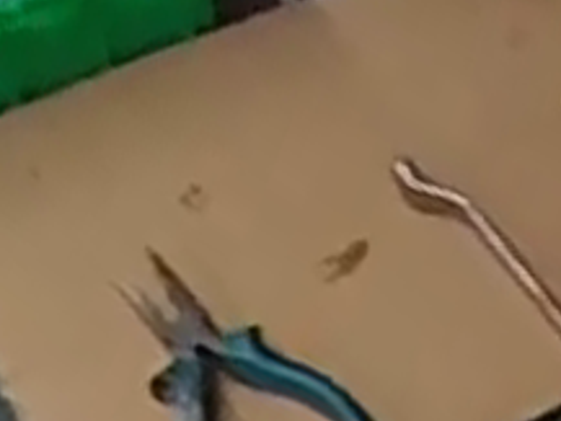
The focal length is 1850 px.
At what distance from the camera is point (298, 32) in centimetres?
89.6

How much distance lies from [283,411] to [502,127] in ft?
0.62

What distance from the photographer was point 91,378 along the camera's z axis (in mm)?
774

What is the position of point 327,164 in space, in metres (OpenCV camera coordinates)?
(0.021, -0.021, 0.850)

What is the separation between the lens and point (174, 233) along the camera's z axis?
2.713 feet

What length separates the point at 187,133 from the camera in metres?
0.86

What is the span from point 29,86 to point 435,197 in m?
0.21

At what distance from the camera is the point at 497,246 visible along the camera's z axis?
79.5 cm

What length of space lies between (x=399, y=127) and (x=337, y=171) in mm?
38

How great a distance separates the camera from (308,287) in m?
0.81

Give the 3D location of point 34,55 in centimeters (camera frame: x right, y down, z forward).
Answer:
(-11.4, -7.2, 87.1)

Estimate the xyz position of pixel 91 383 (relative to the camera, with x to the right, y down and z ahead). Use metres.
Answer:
(-0.077, 0.071, 0.772)

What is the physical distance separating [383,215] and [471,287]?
2.30 inches

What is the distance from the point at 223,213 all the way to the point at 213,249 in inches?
0.91

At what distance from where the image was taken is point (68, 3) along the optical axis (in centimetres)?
85.5

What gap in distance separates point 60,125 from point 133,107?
35mm

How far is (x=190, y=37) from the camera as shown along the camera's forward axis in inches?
35.54

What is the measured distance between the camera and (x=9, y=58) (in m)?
0.87
